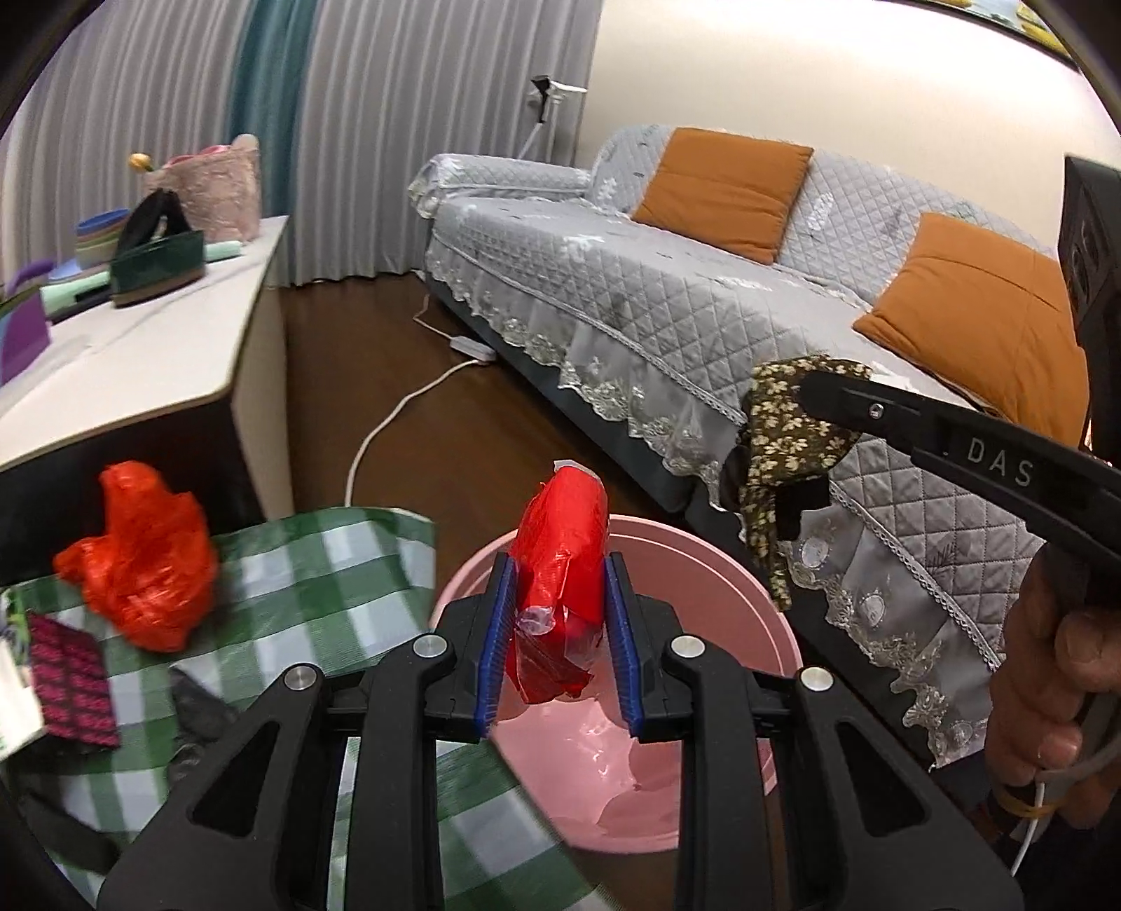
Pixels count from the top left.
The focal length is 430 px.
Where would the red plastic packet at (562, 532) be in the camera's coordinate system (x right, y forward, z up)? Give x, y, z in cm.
0.0, 11.5, -2.0

